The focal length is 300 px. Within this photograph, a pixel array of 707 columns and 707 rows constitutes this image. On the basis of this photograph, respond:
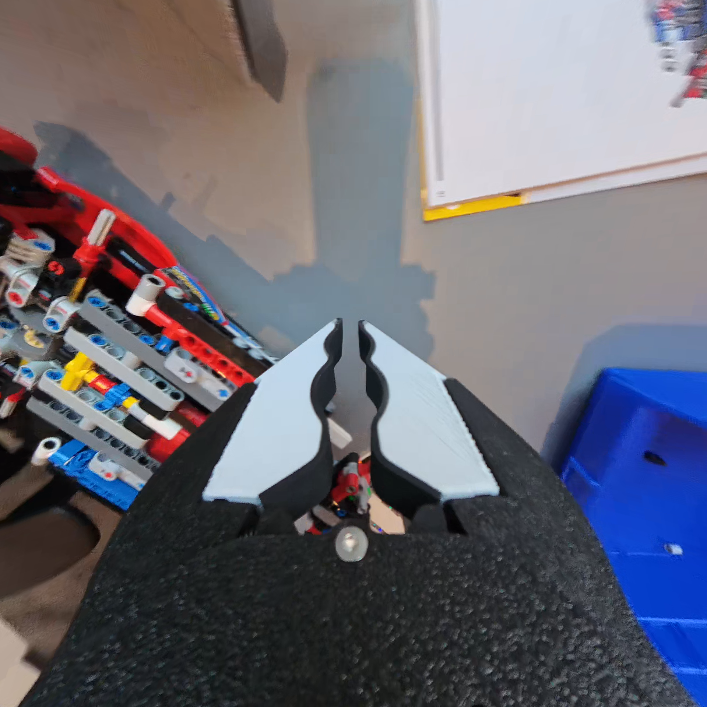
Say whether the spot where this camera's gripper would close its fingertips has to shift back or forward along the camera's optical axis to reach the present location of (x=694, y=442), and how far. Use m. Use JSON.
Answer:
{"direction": "forward", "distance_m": 0.065}

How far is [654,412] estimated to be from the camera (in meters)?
0.151

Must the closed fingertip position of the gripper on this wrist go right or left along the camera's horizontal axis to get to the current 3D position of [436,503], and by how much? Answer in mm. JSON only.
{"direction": "right", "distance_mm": 18}

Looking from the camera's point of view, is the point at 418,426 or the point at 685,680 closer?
the point at 418,426

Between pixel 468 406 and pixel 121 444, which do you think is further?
pixel 121 444

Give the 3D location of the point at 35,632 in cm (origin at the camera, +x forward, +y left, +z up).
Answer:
(160.6, 172.2, -151.2)

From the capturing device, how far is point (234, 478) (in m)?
0.066

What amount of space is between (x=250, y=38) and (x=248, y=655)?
0.210m

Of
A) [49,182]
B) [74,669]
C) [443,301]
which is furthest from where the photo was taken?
[443,301]

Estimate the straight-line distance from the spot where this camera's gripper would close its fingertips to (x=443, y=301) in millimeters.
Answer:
67

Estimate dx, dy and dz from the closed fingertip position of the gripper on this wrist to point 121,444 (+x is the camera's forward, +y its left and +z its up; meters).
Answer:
(0.004, 0.122, -0.062)

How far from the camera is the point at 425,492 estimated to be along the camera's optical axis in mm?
65

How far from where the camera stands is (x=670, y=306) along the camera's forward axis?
18.0 centimetres

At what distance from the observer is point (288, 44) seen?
0.136 metres

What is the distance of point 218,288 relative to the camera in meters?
0.184

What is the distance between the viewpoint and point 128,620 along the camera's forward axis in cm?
4.3

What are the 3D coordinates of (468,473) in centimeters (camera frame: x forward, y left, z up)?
(6.8, -2.6, -2.7)

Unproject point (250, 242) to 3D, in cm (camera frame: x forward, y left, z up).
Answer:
(17.2, 6.0, 6.4)

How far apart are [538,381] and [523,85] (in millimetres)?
166

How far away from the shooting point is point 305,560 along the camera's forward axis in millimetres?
49

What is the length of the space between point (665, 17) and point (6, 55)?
29.7cm

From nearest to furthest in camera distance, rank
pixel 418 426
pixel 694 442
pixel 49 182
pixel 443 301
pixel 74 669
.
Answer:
1. pixel 74 669
2. pixel 418 426
3. pixel 49 182
4. pixel 443 301
5. pixel 694 442

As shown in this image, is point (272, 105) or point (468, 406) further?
point (272, 105)

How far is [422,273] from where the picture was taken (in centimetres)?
17.6

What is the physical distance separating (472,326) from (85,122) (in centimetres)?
23.7

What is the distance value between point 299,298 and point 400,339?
0.070 metres

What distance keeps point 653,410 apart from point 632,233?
9.6cm
